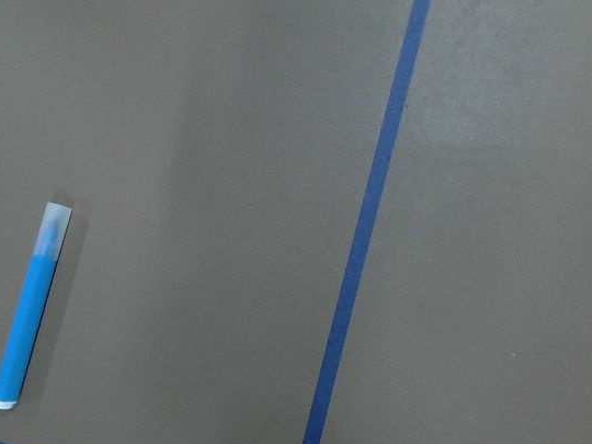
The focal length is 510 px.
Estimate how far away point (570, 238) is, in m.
0.30
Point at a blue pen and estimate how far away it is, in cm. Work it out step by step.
Pixel: (56, 216)
Edge pixels: (2, 408), (60, 205)
Apparent size = √((60 − 2)² + (408 − 205)²) = 211 px
Real size ≈ 13.2 cm
Distance = focal length × real size ÷ apparent size = 510 × 13.2 ÷ 211 = 31.9 cm
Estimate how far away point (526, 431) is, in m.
0.29
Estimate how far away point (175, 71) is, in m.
0.33
